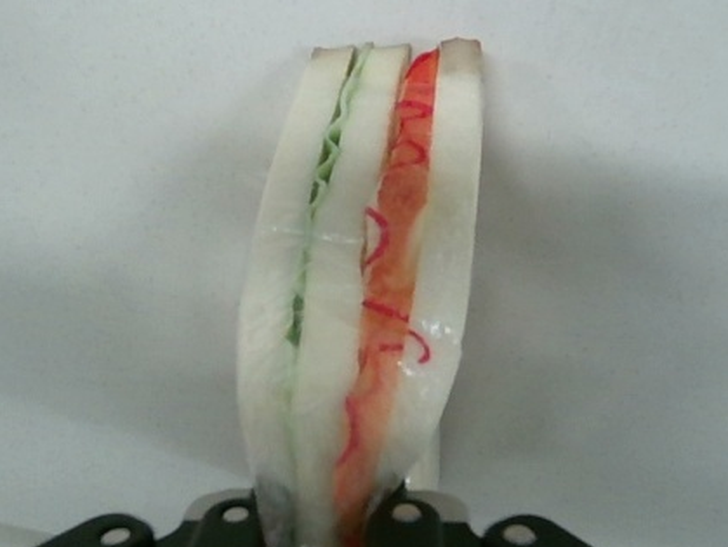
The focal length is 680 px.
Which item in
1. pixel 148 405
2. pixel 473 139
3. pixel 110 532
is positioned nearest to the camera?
pixel 110 532

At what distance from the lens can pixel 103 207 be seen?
0.687 feet

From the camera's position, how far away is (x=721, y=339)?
20.6 cm

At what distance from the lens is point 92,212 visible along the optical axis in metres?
0.210

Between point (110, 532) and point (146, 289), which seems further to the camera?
point (146, 289)

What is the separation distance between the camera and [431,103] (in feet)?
0.546

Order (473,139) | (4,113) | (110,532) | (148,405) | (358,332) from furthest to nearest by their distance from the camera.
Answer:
(148,405) → (4,113) → (473,139) → (358,332) → (110,532)

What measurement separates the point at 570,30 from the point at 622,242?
64 mm

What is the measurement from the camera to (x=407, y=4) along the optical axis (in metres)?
0.183

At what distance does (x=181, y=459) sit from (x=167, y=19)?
144 millimetres

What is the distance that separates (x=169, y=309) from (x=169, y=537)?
0.107 meters

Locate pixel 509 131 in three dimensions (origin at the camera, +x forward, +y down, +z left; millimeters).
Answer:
(191, -41, -42)

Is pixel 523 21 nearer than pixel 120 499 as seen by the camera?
Yes

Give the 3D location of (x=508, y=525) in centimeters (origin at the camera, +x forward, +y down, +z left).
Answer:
(11.2, 4.2, -2.4)

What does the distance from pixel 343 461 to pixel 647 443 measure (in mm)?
139

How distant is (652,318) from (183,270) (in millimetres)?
147

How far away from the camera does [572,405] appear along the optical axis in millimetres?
217

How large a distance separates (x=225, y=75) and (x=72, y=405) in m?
0.124

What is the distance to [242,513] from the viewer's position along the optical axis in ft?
0.393

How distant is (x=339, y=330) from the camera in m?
0.134

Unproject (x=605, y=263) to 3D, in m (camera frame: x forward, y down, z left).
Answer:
(0.201, -0.003, -0.073)

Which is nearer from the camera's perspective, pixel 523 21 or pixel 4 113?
pixel 523 21

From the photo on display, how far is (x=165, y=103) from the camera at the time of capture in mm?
197
